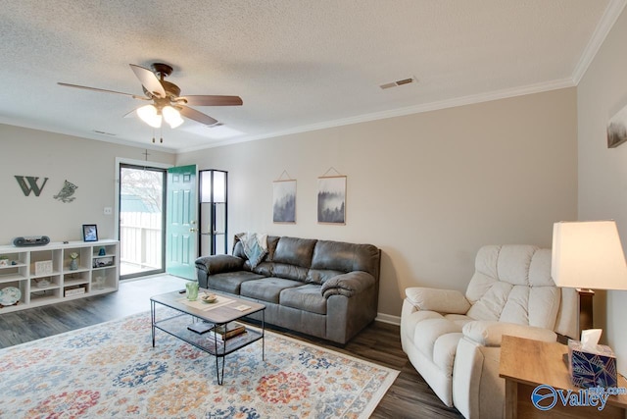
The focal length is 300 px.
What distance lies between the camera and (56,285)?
14.2ft

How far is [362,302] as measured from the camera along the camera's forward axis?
10.5 feet

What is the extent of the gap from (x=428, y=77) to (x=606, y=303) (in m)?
2.17

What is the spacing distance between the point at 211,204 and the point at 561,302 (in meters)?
4.69

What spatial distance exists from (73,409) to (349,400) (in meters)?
1.86

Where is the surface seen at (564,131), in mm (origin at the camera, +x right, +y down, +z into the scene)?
(2280, -702, 2736)

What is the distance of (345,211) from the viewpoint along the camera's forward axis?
13.0ft

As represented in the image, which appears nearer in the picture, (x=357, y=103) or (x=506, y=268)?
(x=506, y=268)

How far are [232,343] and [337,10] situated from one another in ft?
8.49

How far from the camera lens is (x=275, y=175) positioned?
4707 mm

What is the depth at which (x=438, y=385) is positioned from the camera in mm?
2061

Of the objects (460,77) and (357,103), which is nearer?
(460,77)

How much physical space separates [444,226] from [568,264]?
1883mm

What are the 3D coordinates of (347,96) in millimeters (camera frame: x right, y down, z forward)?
(361, -1203, 3221)

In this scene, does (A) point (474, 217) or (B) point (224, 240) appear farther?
(B) point (224, 240)

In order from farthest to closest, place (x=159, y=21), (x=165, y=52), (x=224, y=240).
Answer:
(x=224, y=240) > (x=165, y=52) > (x=159, y=21)

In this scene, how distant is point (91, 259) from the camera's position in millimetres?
4641

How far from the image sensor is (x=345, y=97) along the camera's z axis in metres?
3.25

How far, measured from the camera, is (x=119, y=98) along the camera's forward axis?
3.33 meters

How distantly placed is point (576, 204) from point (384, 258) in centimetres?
189

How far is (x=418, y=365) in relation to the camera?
7.73ft

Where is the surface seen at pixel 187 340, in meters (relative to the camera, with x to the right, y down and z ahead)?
(-1.07, 1.12, 2.57)

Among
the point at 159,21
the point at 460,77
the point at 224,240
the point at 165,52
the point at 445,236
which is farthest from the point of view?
the point at 224,240
